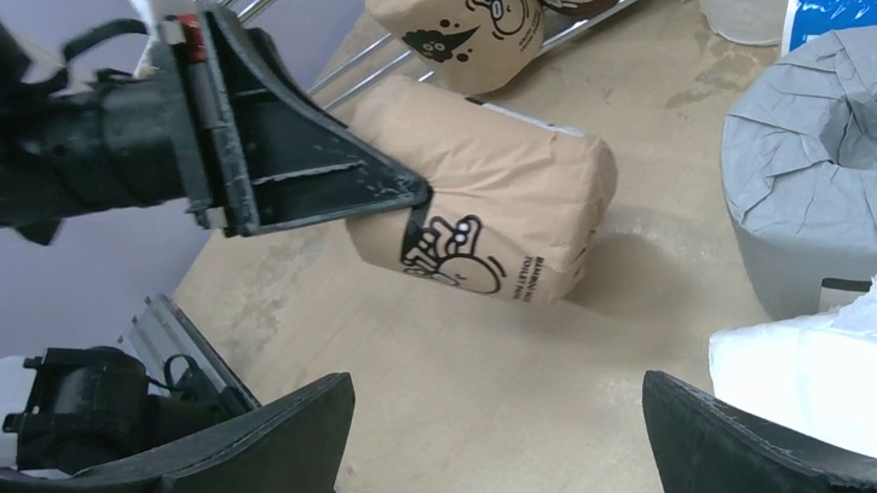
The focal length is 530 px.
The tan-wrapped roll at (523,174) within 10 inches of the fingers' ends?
Yes
